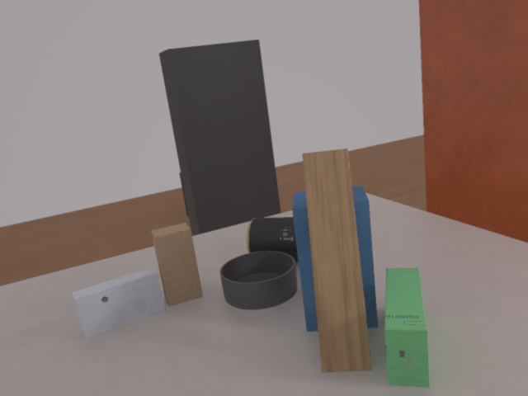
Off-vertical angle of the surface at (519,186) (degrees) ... 0 degrees
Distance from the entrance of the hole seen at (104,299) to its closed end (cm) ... 1.5 centimeters
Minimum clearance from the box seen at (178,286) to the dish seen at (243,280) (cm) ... 2.8 centimeters
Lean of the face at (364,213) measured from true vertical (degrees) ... 0 degrees
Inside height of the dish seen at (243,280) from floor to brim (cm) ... 3.1 centimeters
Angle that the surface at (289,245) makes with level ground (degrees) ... 83 degrees
